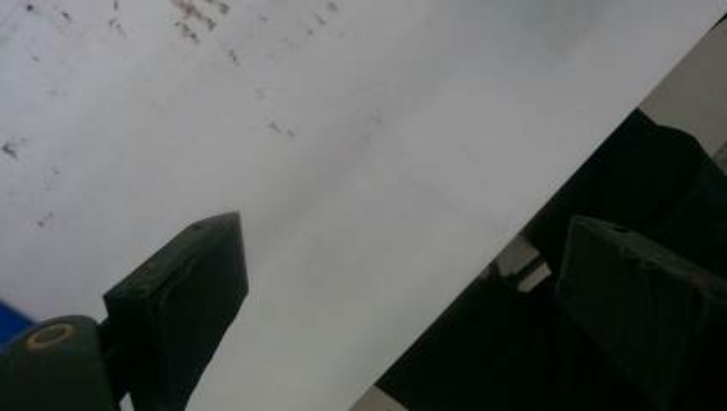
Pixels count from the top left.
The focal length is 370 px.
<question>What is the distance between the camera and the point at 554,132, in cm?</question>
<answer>24.4 centimeters</answer>
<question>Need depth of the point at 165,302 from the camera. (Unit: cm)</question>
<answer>6.1 centimeters</answer>
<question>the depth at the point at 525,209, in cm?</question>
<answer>25.0 centimeters</answer>
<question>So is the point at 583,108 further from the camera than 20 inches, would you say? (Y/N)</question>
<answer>N</answer>
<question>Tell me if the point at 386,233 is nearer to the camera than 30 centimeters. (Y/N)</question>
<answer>Y</answer>
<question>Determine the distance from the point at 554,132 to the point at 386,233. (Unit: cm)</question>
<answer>12.9 centimeters</answer>
